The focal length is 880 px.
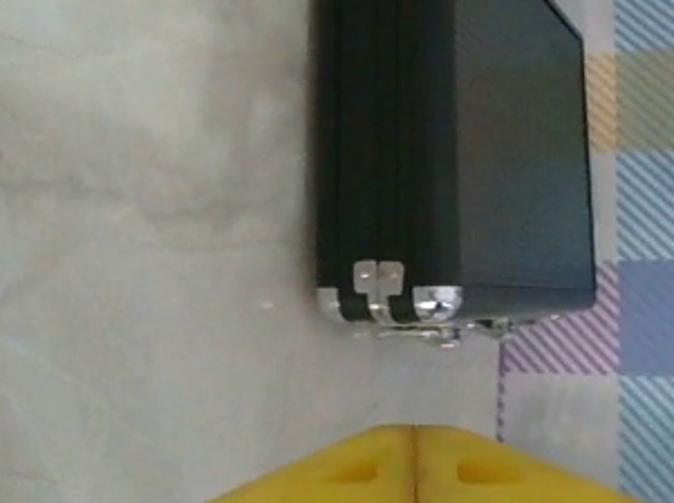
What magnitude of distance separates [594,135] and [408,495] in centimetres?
66.7

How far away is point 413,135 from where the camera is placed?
0.361 m

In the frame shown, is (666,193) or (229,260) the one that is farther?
(666,193)

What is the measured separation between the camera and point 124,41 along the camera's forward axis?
0.943ft

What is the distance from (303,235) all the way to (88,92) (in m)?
0.139

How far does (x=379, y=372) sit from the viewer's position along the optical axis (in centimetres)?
46.0

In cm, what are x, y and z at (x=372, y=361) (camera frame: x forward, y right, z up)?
(45.2, 1.9, -5.4)

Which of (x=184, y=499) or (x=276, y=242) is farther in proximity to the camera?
(x=276, y=242)

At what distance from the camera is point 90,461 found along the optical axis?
10.95 inches

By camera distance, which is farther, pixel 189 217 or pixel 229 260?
pixel 229 260

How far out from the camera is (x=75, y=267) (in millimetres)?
271

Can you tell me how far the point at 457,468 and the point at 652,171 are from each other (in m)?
0.643

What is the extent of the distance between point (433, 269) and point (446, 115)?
65 mm

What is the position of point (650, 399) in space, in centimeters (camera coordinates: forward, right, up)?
(64.5, 23.1, -10.8)

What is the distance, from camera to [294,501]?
0.077 meters

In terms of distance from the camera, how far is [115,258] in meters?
0.286

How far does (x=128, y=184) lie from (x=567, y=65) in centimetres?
36.5

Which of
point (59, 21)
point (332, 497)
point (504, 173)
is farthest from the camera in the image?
point (504, 173)

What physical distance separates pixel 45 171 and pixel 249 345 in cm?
12.2

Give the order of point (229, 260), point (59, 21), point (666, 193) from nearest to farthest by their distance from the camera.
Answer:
point (59, 21)
point (229, 260)
point (666, 193)

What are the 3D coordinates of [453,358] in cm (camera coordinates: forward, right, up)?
(55.6, 7.3, -6.6)

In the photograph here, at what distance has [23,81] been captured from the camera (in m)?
0.252

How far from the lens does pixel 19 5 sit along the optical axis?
0.818ft
